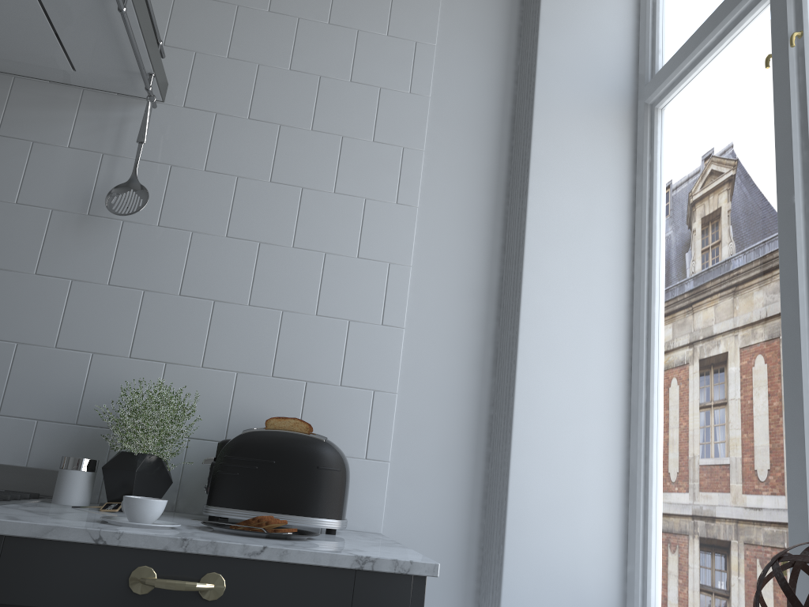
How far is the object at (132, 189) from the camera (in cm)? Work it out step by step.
Endpoints: (153, 102), (107, 208)
Physical span ~ 27.8 cm
Apparent span = sqrt((153 - 107)**2 + (208 - 102)**2) = 116 px
Focal length ~ 700 px
Distance = focal length * physical span / apparent span = 700 * 27.8 / 116 = 167.8 cm
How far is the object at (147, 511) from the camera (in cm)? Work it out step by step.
Endpoints: (121, 504), (164, 508)
Physical span ~ 7.0 cm
Apparent span = sqrt((164 - 121)**2 + (508 - 504)**2) = 43 px
Distance = focal length * physical span / apparent span = 700 * 7.0 / 43 = 114.0 cm
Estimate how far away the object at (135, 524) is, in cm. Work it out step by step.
Endpoints: (100, 519), (179, 527)
Physical span ~ 12.8 cm
Apparent span = sqrt((179 - 100)**2 + (527 - 519)**2) = 79 px
Distance = focal length * physical span / apparent span = 700 * 12.8 / 79 = 113.4 cm
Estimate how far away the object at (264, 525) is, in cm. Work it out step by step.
Endpoints: (231, 525), (296, 531)
Physical span ~ 11.5 cm
Apparent span = sqrt((296 - 231)**2 + (531 - 525)**2) = 65 px
Distance = focal length * physical span / apparent span = 700 * 11.5 / 65 = 123.8 cm
